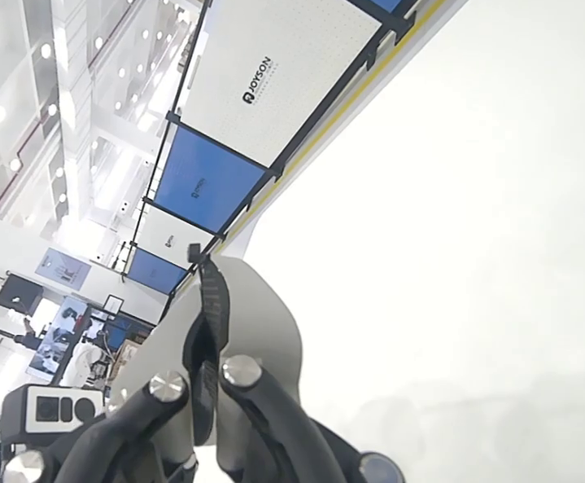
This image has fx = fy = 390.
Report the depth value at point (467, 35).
1.2 ft
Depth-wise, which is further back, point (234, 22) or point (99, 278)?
Point (99, 278)
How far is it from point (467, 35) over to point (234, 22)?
7.8 ft
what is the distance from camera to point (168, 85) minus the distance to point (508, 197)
23.6 ft
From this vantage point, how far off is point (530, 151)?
0.8 ft
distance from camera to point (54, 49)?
21.1 ft
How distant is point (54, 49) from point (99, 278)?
14.7 ft
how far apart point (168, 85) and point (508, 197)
27.1 ft
